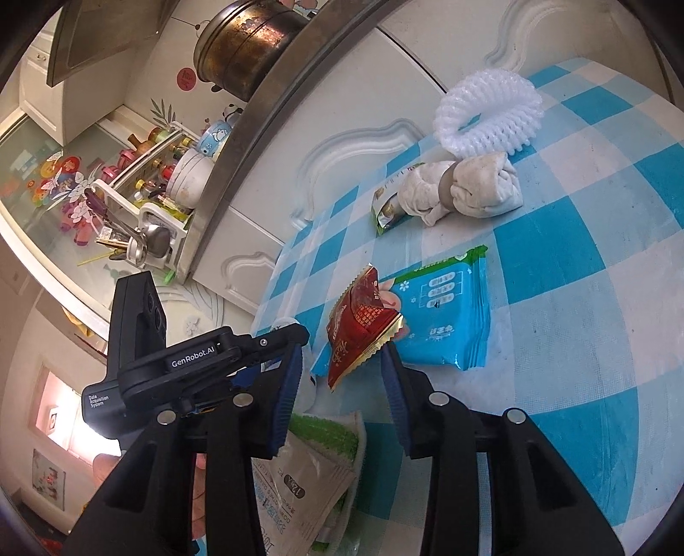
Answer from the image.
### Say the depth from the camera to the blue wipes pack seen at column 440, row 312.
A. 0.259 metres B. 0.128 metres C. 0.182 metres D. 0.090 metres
B. 0.128 metres

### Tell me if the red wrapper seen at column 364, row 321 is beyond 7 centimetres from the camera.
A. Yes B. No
A. Yes

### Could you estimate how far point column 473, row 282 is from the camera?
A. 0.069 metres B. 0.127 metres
B. 0.127 metres

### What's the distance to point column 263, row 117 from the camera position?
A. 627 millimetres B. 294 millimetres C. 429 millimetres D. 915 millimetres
B. 294 millimetres

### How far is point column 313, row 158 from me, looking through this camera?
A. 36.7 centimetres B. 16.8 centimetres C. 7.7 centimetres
A. 36.7 centimetres

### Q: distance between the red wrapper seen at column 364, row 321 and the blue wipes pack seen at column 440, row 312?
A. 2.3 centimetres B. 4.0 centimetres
B. 4.0 centimetres

